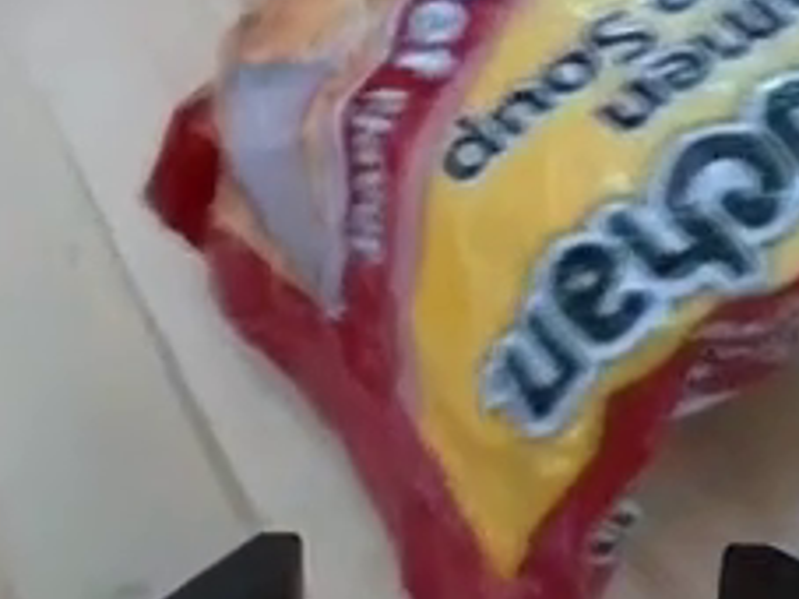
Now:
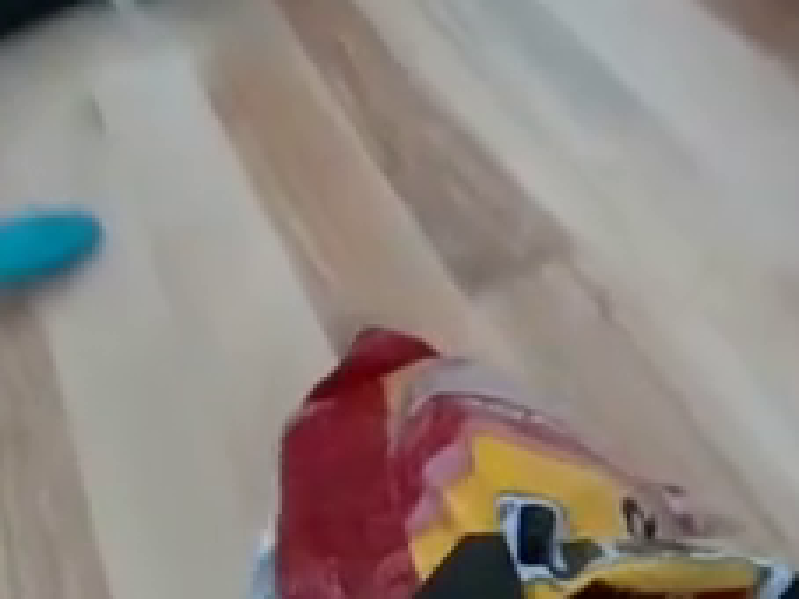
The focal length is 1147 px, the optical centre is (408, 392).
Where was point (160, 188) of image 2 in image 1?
out of view
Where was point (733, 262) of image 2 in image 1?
out of view
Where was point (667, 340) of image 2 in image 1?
out of view
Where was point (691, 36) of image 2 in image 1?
out of view
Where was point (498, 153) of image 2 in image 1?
out of view
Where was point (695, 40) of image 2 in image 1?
out of view
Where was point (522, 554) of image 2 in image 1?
on the gripper
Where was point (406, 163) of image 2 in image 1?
out of view
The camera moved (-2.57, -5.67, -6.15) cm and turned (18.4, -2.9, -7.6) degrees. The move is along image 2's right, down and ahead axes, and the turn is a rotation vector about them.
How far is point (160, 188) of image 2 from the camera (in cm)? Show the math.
In image 1: out of view, so can't triangulate
Depth ≈ 43.8 cm
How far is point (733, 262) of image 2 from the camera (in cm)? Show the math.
In image 1: out of view, so can't triangulate
Depth ≈ 33.6 cm
